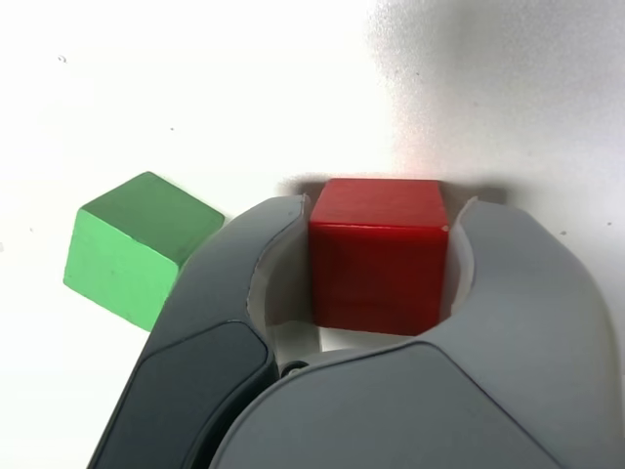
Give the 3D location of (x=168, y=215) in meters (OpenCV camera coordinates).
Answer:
(-0.055, -0.008, 0.148)

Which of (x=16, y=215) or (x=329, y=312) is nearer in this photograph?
(x=329, y=312)

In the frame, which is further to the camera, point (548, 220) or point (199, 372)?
point (548, 220)

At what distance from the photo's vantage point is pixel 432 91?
124mm

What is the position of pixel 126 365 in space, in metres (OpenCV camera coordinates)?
(-0.111, 0.079, 0.229)

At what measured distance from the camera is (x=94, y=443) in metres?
0.280

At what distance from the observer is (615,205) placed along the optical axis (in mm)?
128

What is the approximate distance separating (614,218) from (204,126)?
0.495 ft

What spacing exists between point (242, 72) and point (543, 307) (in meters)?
0.117

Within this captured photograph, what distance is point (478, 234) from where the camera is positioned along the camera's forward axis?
0.291 ft

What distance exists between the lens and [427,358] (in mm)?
61

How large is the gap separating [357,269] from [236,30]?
0.089 meters

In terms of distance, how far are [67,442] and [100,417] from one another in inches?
2.23

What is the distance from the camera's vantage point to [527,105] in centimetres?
12.0

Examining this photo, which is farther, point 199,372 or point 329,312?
point 329,312

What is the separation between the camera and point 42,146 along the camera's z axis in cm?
16.7

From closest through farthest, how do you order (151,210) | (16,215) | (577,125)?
(577,125) → (151,210) → (16,215)

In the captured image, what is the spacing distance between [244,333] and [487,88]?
0.348 ft

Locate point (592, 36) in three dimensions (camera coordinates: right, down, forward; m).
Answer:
(0.081, -0.057, 0.108)

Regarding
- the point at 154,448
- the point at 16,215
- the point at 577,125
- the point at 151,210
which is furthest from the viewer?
the point at 16,215

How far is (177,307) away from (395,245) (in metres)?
0.060

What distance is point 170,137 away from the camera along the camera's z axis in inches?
5.97

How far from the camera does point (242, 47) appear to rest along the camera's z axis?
0.426ft
